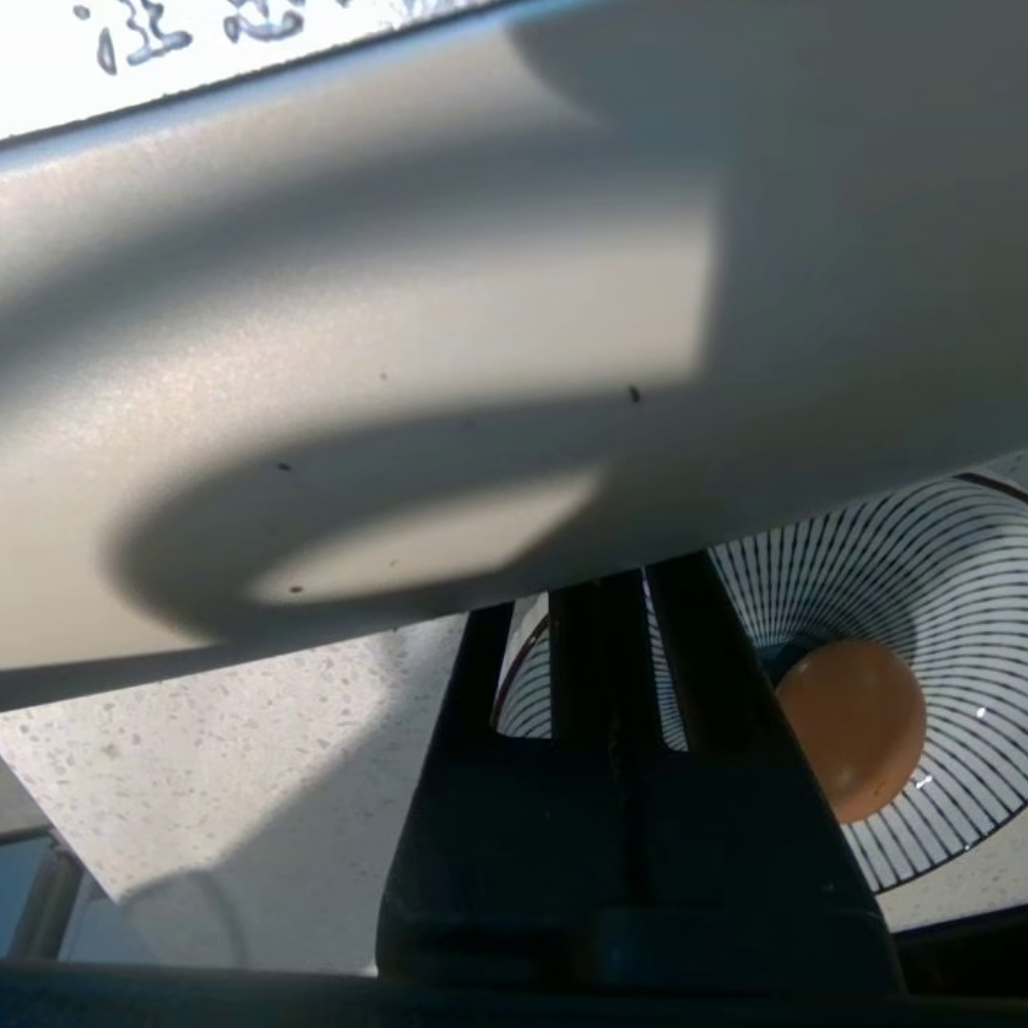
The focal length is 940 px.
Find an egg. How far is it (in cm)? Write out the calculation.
Position in the image: (849, 692)
Endpoints: (823, 645), (898, 793)
Apparent size = √((898 − 823)² + (793 − 645)²) = 166 px
True size ≈ 4.5 cm
Distance = focal length × true size ÷ apparent size = 940 × 4.5 ÷ 166 = 25.5 cm
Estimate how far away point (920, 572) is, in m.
0.252
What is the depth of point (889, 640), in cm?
26.6
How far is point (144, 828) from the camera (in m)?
0.309
